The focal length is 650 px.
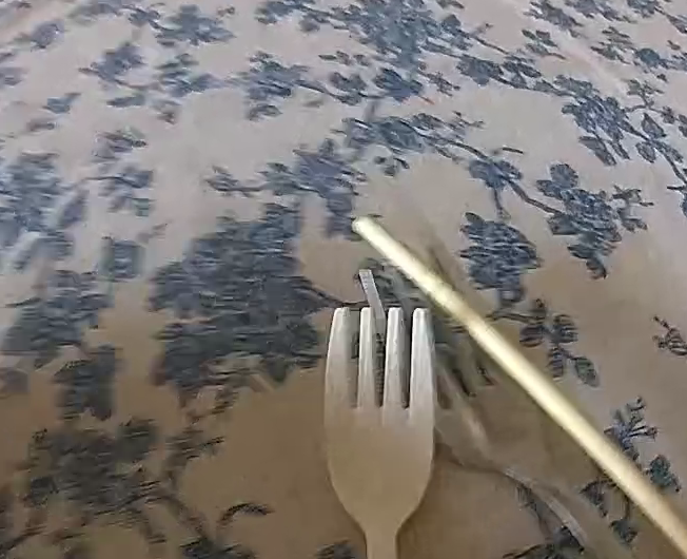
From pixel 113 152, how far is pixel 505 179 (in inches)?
5.63

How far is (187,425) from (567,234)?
0.429 ft

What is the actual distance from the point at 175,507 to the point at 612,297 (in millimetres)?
136

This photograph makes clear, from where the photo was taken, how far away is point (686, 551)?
0.384ft

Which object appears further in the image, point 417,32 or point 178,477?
point 417,32

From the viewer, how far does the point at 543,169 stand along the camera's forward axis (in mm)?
226

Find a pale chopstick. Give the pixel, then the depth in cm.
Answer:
(619,466), 12.7 cm

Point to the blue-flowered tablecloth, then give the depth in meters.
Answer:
[173,104], 0.257 meters

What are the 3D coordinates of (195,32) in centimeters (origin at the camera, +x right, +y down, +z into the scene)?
(-7.4, -12.9, 30.9)

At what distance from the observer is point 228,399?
0.157 m

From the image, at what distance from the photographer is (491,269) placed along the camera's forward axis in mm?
189

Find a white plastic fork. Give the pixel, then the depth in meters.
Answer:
[380, 410], 0.149 meters

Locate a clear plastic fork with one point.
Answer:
[465,394]

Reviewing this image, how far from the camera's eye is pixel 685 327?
0.577 feet

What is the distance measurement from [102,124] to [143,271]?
0.095 meters

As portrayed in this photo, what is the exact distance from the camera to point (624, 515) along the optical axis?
13.4 centimetres

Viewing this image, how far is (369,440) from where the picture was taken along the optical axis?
14.4 cm

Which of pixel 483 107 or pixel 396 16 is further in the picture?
pixel 396 16

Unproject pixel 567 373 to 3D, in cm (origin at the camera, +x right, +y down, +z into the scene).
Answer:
(5.9, 2.3, 16.3)

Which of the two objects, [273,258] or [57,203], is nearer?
[273,258]

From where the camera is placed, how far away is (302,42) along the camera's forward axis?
0.966 feet
